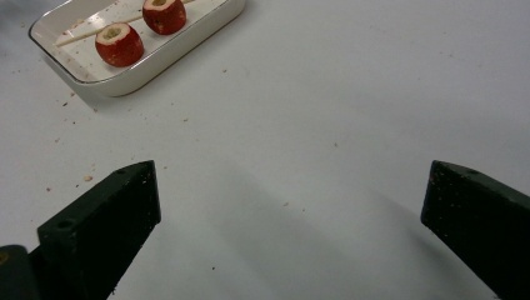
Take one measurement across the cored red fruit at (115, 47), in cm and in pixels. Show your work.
Real size ≈ 2.9 cm
Endpoints: (101, 57), (136, 33)
Size in pixels = √((136 - 101)² + (57 - 33)²) = 42 px
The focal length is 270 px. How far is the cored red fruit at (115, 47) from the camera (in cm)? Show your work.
Distance from the camera = focal length · real size / size in pixels = 270 · 2.9 / 42 = 18.6 cm
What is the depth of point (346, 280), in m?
0.098
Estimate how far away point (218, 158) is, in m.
0.140
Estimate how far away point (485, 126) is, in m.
0.123
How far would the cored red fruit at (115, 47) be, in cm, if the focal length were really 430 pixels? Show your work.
Distance from the camera = focal length · real size / size in pixels = 430 · 2.9 / 42 = 29.7 cm
